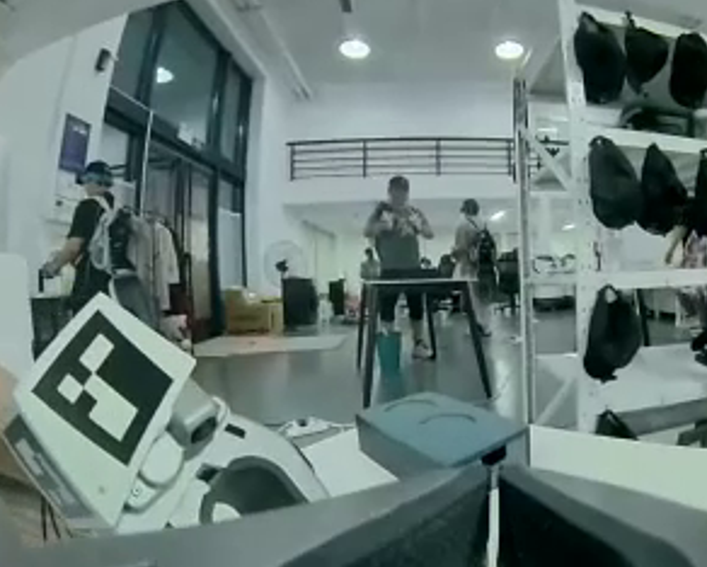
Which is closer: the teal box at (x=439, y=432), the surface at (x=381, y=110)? The teal box at (x=439, y=432)
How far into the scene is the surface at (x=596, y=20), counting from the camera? ~76 centimeters
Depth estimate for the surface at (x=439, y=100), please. ~595 centimeters
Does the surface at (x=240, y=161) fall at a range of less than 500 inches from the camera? Yep
